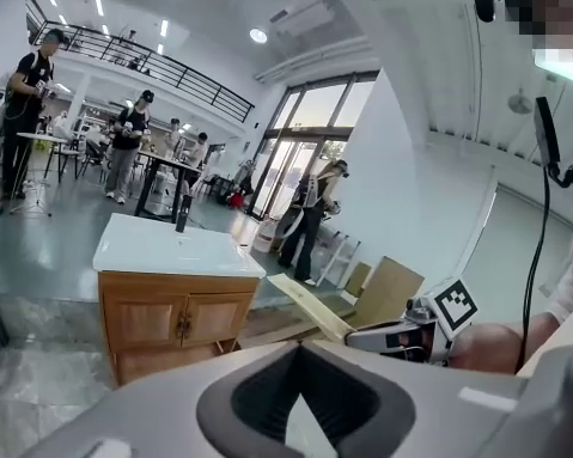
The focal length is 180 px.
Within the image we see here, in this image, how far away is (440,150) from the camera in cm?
194.5

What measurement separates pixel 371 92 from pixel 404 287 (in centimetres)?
352.0

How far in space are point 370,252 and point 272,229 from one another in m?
1.46

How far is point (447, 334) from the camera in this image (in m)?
0.15

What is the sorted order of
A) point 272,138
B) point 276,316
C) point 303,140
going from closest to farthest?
point 276,316
point 303,140
point 272,138

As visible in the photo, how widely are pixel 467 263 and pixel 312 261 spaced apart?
6.521 ft

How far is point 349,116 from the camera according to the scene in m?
3.52

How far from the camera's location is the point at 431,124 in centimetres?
192.9

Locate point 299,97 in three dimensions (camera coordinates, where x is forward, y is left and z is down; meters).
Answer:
(4.806, -0.317, -3.872)

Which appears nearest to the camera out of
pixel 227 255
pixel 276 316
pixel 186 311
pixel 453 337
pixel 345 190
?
pixel 453 337

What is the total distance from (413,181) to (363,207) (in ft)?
2.69

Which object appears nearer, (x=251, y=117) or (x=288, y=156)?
(x=288, y=156)

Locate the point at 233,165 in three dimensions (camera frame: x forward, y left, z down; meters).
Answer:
(5.759, 1.704, -2.071)

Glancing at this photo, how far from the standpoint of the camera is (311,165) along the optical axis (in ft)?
13.22

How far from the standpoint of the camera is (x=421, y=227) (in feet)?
6.54

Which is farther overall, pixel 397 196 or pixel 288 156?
pixel 288 156

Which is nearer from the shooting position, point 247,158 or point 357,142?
point 357,142

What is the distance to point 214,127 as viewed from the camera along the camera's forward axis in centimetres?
554.3

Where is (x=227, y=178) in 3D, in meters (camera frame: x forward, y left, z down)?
(5.738, 1.882, -1.636)

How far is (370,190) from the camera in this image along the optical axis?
8.485 feet

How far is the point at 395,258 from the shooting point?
2.14 meters

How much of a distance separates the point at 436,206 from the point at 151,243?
278.5 centimetres

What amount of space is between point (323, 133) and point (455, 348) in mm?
4475
